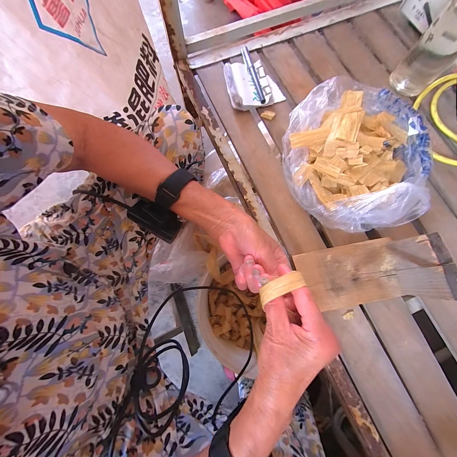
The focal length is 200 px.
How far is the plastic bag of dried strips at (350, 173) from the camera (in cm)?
33.2
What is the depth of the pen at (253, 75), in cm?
39.6
